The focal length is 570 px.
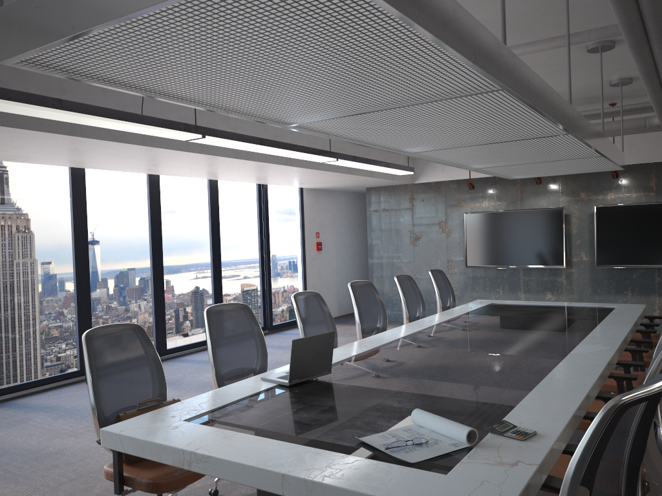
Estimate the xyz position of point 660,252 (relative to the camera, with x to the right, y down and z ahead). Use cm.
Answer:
(474, 6, 825)

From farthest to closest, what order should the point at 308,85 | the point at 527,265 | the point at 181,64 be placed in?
the point at 527,265, the point at 308,85, the point at 181,64

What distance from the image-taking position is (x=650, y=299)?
8453 millimetres

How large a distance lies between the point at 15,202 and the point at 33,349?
5.42 feet

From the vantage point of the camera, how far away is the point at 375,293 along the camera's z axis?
5894mm

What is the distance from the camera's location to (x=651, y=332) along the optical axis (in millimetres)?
5304

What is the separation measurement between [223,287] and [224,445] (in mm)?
6699

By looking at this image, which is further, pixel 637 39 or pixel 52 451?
pixel 52 451

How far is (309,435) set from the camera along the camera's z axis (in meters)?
2.54

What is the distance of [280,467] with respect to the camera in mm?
2189

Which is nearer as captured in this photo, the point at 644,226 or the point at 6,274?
the point at 6,274

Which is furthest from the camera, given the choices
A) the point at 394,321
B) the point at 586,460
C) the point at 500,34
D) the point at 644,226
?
the point at 394,321

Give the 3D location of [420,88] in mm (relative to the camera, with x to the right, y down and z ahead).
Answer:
(427, -760, 2735)

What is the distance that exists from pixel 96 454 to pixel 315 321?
6.53ft

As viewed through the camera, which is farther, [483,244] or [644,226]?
[483,244]

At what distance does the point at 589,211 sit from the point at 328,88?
7.37m

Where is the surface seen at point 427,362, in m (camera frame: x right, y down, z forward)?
(0.65, 0.78, 3.88)

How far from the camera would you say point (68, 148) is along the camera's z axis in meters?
5.38

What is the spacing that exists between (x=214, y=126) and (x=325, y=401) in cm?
397

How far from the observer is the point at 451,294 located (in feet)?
24.0

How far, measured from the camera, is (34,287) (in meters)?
6.47

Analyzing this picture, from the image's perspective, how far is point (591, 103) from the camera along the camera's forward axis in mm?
7969

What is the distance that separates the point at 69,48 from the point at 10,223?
16.4 feet
